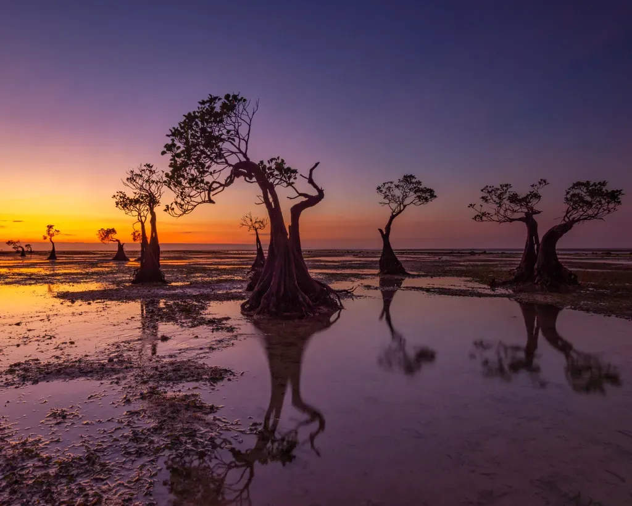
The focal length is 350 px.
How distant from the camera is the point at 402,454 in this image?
217 inches

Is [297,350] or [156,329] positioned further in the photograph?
[156,329]

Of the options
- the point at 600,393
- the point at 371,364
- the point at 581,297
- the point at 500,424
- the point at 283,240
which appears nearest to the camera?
the point at 500,424

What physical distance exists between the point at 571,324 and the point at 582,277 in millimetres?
25486

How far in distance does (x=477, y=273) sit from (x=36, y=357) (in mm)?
41262

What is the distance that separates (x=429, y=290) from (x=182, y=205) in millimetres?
18589

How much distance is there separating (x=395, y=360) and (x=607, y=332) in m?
9.09

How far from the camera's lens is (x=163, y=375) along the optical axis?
911cm

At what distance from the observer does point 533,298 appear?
2230 cm

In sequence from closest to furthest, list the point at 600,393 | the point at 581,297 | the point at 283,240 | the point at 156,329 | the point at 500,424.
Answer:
the point at 500,424, the point at 600,393, the point at 156,329, the point at 283,240, the point at 581,297

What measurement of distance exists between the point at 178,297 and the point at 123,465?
19347 mm

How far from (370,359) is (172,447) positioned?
6.31 metres

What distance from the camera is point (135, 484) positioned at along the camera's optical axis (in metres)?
4.80

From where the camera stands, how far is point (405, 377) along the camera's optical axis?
902 cm

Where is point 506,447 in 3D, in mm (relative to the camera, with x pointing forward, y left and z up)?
(5695, -3064, -3133)

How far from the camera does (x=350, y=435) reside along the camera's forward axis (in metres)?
6.12

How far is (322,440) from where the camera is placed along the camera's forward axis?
5.98 metres

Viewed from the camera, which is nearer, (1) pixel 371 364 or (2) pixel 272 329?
(1) pixel 371 364

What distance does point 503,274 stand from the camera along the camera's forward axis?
132ft

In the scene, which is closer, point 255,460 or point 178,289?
point 255,460

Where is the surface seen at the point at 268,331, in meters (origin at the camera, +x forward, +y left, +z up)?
(14.08, 1.90, -3.13)

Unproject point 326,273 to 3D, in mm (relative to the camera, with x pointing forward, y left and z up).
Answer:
(42562, -1225, -2486)

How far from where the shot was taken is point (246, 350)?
1145 centimetres
